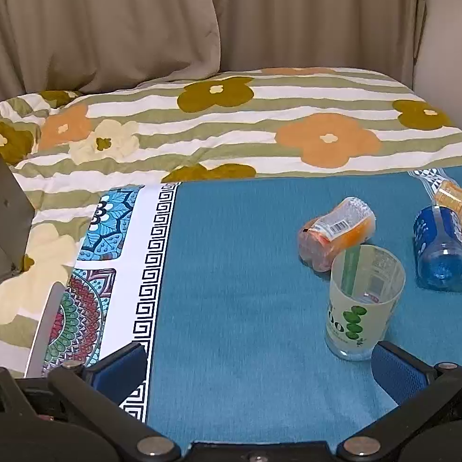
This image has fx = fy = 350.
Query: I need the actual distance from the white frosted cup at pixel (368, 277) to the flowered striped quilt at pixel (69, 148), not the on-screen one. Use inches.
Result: 42.7 in.
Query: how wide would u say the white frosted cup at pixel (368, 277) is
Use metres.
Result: 0.057 m.
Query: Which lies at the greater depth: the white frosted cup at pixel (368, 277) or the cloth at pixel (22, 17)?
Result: The cloth.
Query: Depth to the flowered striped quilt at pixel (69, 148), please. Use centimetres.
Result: 99.8 cm.
